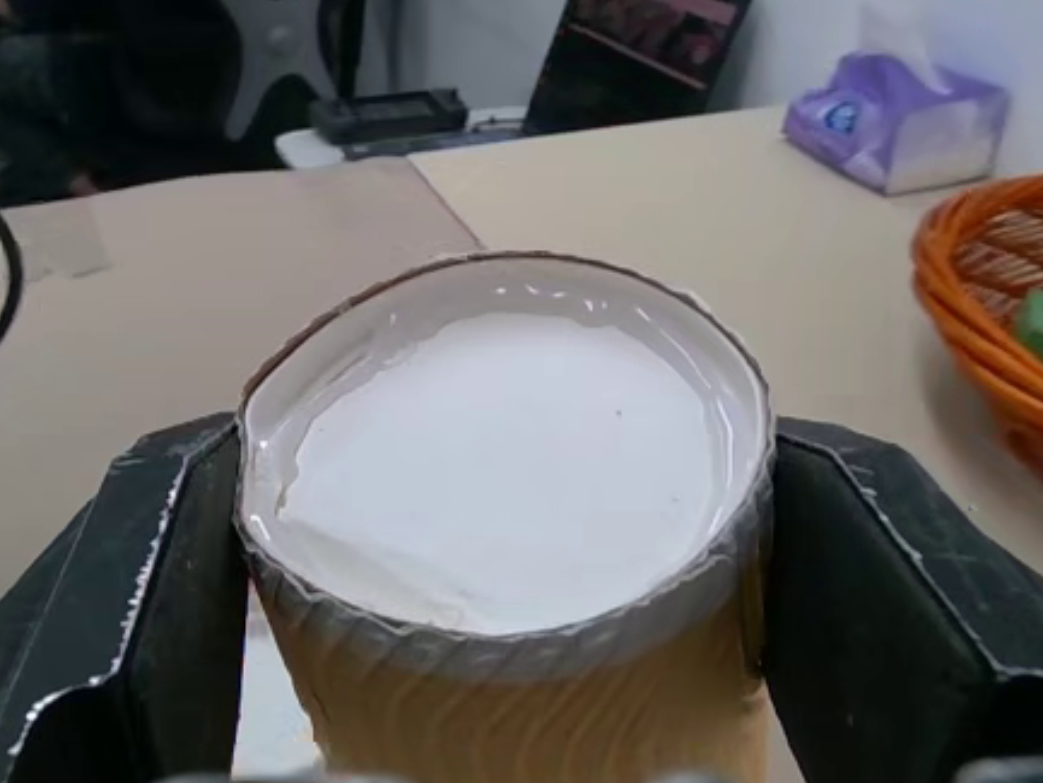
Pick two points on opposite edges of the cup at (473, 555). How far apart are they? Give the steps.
Actual span ~ 4.6 cm
Edges: (249, 555), (762, 555)
Span in pixels = 762 - 249 = 513 px
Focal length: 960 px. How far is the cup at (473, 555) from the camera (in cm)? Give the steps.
Distance = focal length * actual span / span in pixels = 960 * 4.6 / 513 = 8.6 cm
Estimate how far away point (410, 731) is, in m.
0.08
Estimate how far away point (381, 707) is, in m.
0.09
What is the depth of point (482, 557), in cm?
8.5
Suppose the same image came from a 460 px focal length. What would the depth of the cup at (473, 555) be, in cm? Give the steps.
Distance = focal length * actual span / span in pixels = 460 * 4.6 / 513 = 4.1 cm
